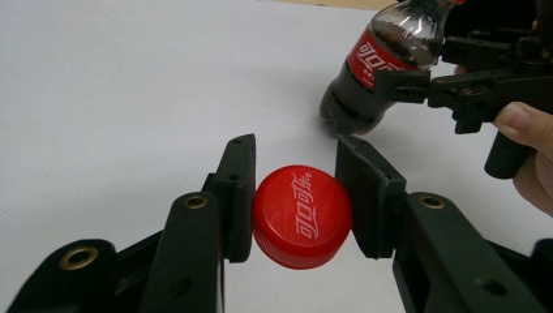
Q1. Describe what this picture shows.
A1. A black gripper holds a red bottle cap with white lettering over a white surface, while a second hand-held gripper is at a bottle of dark drink with a red label.

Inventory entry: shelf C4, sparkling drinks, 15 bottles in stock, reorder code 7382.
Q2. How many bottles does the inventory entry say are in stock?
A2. The entry says 15 bottles are in stock.

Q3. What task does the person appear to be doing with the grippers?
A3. Handling a bottle and its cap

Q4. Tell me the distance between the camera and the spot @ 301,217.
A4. 8.6cm

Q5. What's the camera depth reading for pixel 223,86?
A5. 27.9cm

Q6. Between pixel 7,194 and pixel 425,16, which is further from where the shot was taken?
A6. Pixel 425,16

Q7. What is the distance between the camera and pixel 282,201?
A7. 8.8cm

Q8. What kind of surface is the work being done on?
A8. It is being done on a plain white surface.

